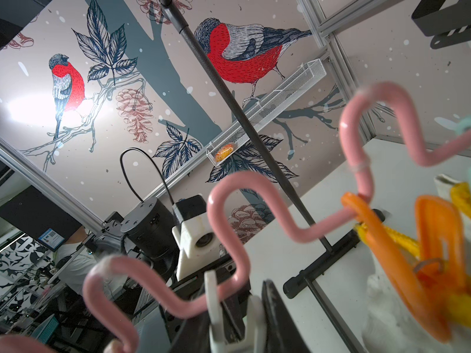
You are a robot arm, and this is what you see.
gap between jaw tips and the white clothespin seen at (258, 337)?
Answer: 23 mm
